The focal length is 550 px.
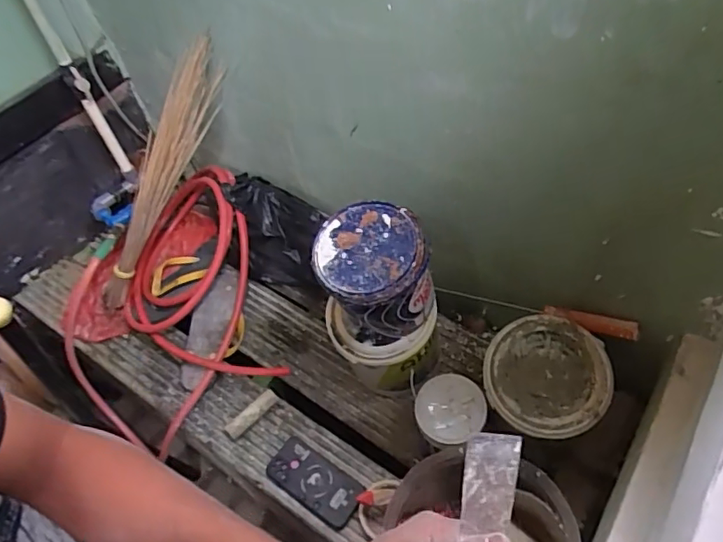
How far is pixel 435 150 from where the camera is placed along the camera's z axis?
78.4 centimetres

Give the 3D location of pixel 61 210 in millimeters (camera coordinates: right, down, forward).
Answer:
(-641, -130, 1193)

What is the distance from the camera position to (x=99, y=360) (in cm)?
110.3

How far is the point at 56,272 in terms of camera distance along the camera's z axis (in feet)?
4.00

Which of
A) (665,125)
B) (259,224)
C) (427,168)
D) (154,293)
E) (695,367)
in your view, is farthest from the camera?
(154,293)

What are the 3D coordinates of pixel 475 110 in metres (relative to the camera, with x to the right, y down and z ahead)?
(0.145, -0.204, 0.683)

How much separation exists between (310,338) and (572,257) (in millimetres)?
537

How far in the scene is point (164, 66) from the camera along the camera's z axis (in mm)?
1018

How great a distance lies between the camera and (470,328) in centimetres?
103.7

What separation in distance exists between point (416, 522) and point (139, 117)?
3.618 feet

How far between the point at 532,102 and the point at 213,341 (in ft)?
2.40

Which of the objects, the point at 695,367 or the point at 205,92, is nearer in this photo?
the point at 695,367

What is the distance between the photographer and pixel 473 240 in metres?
0.89

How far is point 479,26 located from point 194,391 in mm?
798

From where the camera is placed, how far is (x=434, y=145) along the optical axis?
2.552ft

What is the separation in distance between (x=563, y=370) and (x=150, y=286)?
0.83 m

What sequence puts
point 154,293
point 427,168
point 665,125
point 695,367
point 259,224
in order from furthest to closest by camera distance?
point 154,293 > point 259,224 > point 427,168 > point 695,367 > point 665,125

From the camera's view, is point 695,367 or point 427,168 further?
point 427,168

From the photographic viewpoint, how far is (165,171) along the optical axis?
97.2 cm

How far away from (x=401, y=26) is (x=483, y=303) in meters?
0.54

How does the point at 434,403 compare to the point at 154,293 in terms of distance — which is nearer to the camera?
the point at 434,403

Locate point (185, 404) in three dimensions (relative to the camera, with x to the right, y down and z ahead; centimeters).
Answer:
(-32.4, 24.6, 103.6)

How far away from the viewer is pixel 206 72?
0.91 meters
